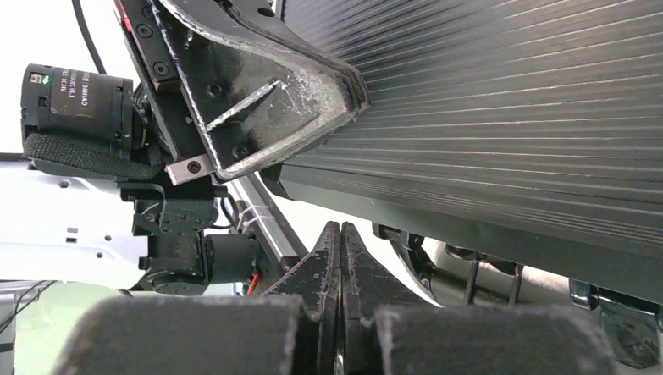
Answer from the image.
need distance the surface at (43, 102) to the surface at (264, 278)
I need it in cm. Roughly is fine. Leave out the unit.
30
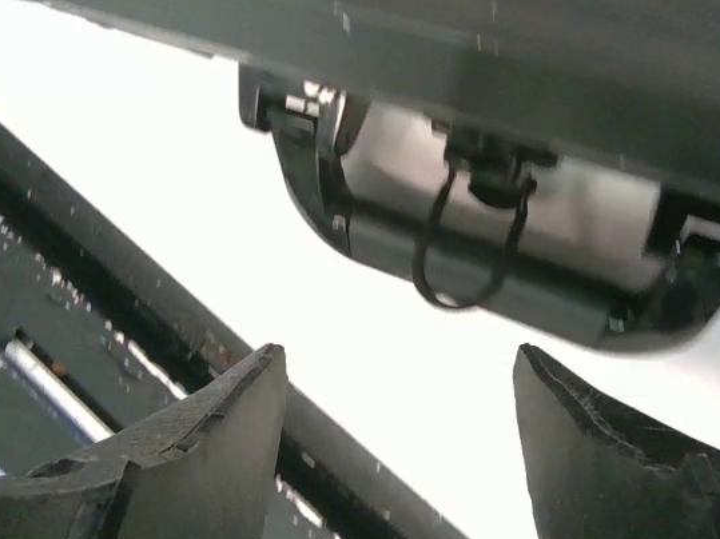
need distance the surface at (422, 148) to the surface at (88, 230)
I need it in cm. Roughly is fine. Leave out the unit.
17
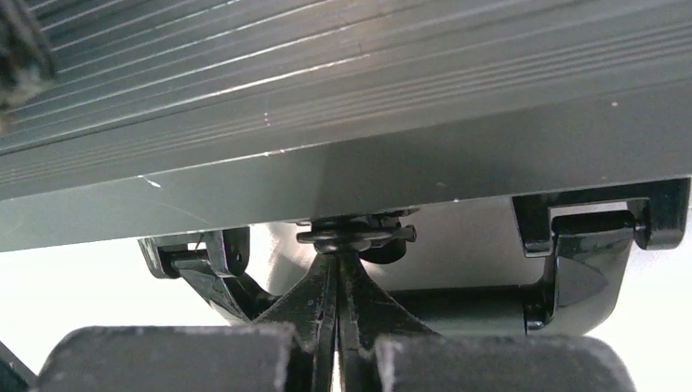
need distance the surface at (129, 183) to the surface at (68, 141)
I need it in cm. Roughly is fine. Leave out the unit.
2
